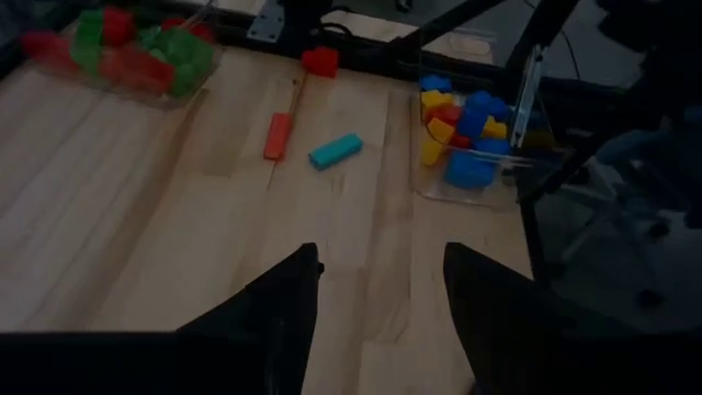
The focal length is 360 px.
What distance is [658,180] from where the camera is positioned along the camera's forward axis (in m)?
1.09

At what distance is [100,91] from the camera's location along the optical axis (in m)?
0.49

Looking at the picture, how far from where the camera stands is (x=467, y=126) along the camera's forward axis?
1.553ft

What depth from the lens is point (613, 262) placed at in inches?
56.78

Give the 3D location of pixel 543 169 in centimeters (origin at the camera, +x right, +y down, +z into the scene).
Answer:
(25.8, -4.2, 47.9)

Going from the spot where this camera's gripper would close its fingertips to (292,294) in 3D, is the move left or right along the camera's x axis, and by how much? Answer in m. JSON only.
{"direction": "left", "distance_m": 0.023}

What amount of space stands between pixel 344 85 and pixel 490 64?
266 millimetres

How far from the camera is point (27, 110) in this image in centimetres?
45.2

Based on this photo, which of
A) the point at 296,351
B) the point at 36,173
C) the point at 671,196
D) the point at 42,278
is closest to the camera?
the point at 296,351

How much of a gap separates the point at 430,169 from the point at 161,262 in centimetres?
34.9

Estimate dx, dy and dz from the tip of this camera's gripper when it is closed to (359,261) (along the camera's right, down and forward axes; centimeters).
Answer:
(-0.4, 5.0, 29.1)

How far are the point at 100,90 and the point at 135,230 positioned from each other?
24.7 centimetres

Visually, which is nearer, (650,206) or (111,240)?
(111,240)

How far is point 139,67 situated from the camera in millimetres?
462

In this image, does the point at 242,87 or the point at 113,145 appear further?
the point at 242,87

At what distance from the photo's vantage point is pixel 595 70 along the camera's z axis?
2223mm

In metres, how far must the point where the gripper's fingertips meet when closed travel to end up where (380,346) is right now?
0.27

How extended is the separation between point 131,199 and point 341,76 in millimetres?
361

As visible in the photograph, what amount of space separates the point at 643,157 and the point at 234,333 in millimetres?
1427

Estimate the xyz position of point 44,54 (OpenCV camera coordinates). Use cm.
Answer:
(-43.4, -20.5, 49.3)

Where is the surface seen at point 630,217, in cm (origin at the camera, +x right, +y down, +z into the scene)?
(107.4, 6.7, 136.3)

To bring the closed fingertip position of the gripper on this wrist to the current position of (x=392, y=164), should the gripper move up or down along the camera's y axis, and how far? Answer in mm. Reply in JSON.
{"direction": "up", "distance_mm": 70}

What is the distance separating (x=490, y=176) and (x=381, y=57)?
0.27 metres

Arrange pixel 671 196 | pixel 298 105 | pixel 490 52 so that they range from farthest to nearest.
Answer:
pixel 671 196 → pixel 490 52 → pixel 298 105

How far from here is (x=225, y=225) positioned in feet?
1.32

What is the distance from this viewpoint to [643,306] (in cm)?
134.6

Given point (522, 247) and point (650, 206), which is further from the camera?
point (650, 206)
